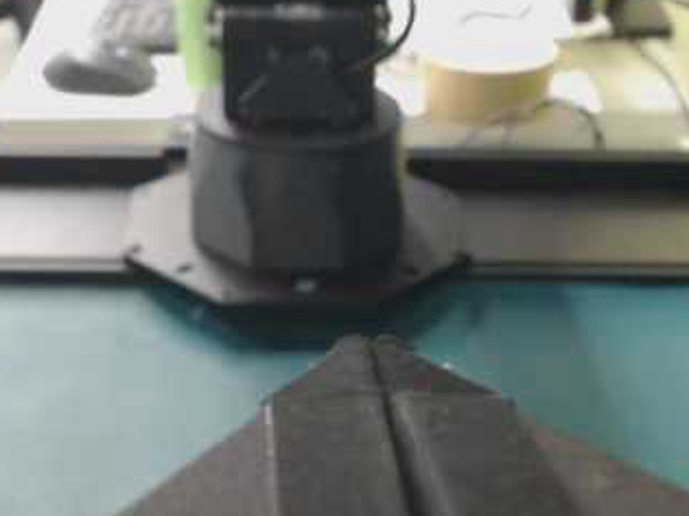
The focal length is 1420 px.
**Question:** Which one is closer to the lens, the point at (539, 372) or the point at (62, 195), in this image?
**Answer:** the point at (539, 372)

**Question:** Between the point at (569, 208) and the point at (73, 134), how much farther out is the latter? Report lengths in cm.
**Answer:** 18.9 centimetres

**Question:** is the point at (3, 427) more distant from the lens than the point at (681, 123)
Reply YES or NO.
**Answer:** NO

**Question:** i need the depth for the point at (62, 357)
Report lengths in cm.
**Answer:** 55.6 centimetres

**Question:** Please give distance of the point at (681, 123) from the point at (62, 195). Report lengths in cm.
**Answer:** 40.0 centimetres

